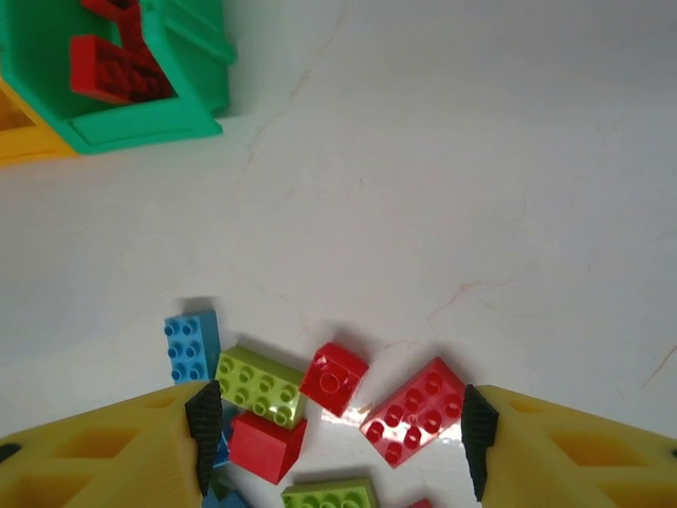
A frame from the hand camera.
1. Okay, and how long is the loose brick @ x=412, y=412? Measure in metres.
0.066
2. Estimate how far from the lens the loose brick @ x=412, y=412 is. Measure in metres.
0.240
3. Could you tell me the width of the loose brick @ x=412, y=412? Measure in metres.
0.032
